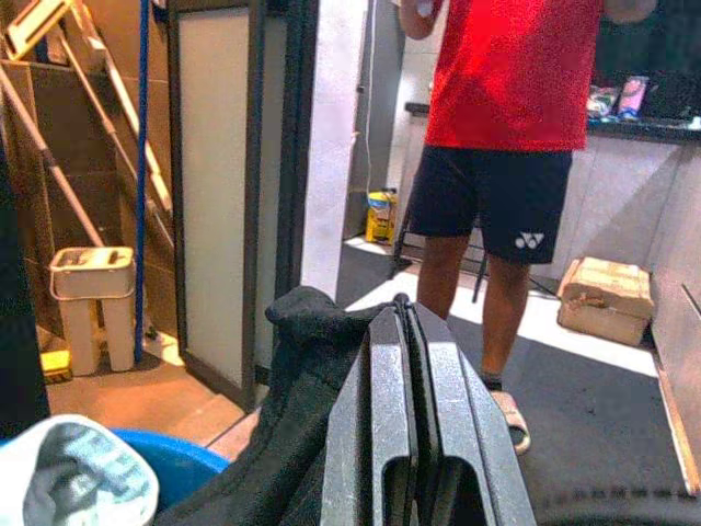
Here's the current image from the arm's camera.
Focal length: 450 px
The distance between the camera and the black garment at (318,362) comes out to 11.3 centimetres.
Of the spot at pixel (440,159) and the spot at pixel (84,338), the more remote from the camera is the spot at pixel (84,338).
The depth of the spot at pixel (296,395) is 11.6 centimetres.
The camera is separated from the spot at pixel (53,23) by 119.4 centimetres.
